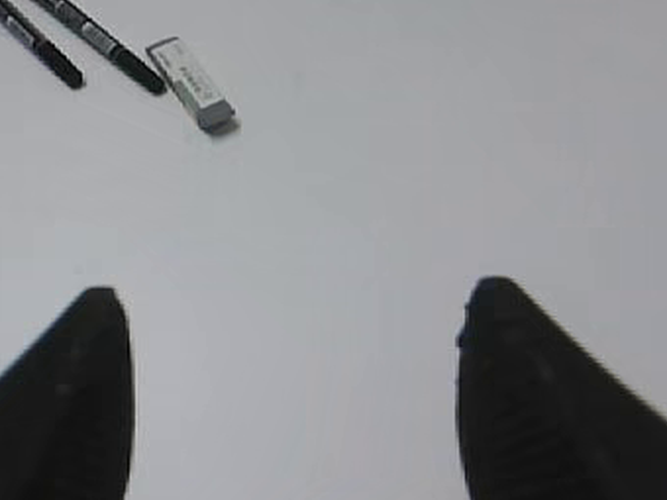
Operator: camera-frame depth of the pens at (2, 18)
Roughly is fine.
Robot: Its depth is about 17 inches.
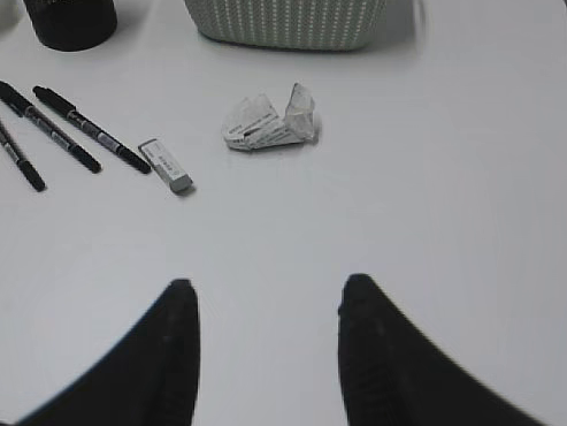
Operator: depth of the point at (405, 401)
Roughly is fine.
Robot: Its depth is about 3 inches.
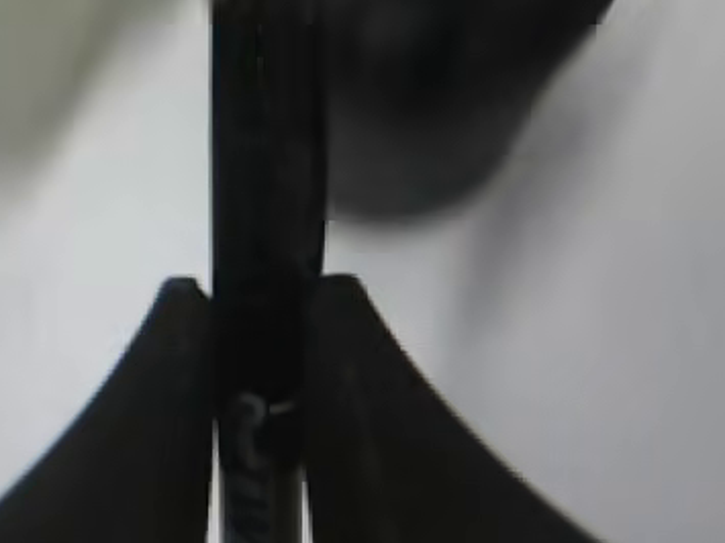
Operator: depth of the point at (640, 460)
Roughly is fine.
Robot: Its depth is about 9 inches.
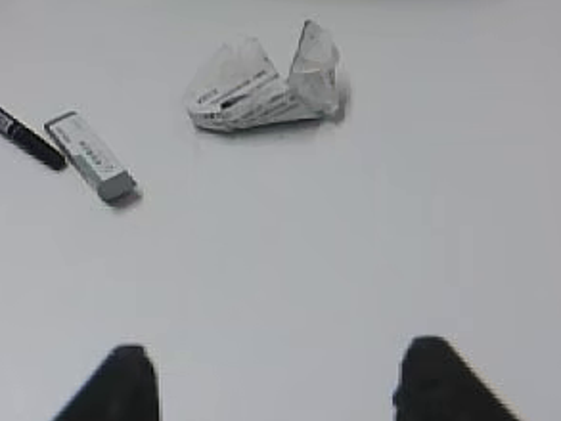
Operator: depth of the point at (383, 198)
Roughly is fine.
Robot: Its depth is about 16 inches.
